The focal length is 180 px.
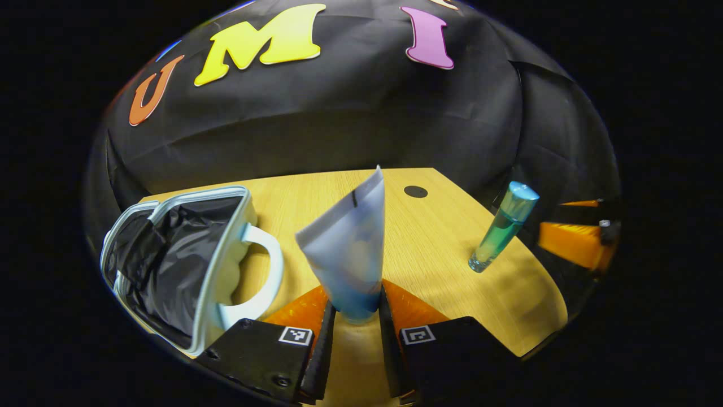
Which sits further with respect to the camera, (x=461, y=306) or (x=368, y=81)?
(x=368, y=81)

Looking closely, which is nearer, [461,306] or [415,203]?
[461,306]

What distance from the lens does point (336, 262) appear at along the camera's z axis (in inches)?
2.72

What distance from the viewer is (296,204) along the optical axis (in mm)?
337

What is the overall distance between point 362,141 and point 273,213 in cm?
28.4

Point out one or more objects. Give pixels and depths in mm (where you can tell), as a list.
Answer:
- blue cap (521, 198)
- small round black disc (416, 192): 381 mm
- curved handle (275, 270): 158 mm
- pale oak grain (429, 248): 245 mm

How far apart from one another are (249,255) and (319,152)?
314 mm

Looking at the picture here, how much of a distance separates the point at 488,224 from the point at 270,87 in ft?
1.87

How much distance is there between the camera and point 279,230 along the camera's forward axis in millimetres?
273

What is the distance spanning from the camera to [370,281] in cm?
9.0

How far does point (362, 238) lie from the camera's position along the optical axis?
0.07 meters

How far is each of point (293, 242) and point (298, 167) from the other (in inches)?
10.15

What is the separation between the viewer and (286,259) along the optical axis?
224 mm

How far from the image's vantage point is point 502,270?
7.81 inches

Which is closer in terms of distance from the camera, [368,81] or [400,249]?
[400,249]

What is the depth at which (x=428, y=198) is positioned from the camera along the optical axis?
364 mm

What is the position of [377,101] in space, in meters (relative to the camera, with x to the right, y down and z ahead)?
(0.042, -0.286, 0.362)

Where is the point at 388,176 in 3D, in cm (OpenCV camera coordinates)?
(7.3, -8.7, 44.7)
